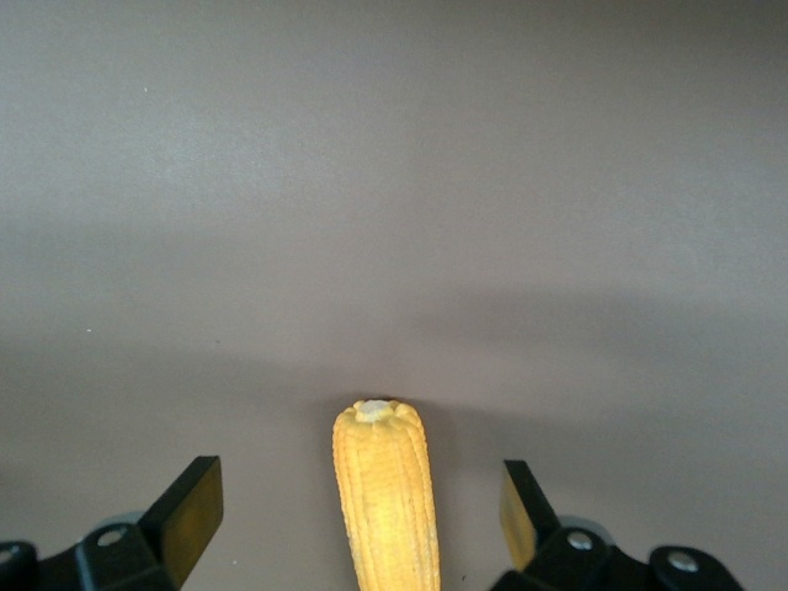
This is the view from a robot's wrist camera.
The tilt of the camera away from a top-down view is 9°.
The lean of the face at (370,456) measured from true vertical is 80°.
